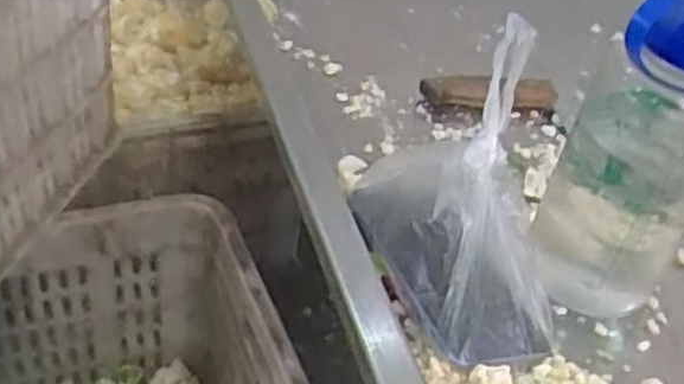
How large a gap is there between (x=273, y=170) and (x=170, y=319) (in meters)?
0.217

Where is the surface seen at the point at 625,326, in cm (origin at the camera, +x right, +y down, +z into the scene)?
(18.1, 8.6, 55.4)

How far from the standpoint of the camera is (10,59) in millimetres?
672

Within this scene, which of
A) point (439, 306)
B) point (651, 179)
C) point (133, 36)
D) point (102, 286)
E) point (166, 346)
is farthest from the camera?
point (133, 36)

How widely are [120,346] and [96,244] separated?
158mm

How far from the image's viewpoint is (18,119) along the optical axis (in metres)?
0.710

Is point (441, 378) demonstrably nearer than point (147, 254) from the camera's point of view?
Yes

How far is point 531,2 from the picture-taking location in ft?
2.983

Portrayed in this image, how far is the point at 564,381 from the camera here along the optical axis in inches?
20.02

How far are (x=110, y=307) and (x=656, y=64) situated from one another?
0.591 metres

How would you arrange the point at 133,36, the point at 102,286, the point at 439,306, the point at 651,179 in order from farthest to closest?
the point at 133,36 → the point at 102,286 → the point at 439,306 → the point at 651,179

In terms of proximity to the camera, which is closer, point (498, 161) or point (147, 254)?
point (498, 161)

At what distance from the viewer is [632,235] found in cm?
50.2

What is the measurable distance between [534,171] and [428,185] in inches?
6.22

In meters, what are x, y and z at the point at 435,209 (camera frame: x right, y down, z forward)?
(0.055, 0.010, 0.510)

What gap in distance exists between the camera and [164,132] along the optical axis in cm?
93.0

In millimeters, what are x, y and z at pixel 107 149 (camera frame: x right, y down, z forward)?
(-232, -42, 842)

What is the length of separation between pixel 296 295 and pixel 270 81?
385 mm

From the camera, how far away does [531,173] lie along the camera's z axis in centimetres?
64.8

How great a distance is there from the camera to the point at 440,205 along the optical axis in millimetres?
508

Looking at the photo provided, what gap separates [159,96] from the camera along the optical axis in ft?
3.191

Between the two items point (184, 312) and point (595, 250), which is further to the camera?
point (184, 312)

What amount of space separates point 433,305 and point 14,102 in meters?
0.389
